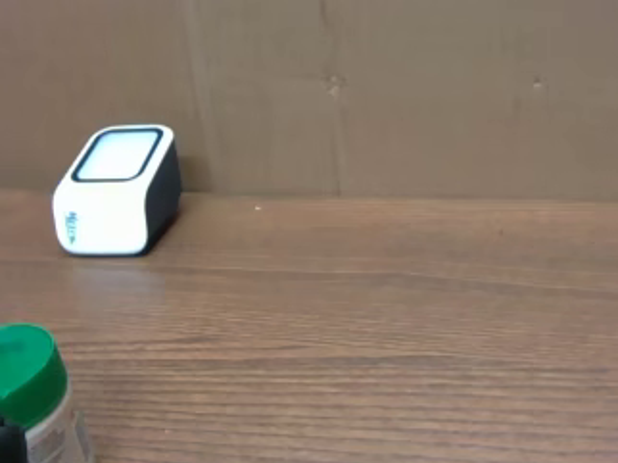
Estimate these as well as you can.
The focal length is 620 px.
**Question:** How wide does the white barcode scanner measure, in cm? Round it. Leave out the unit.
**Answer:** 11

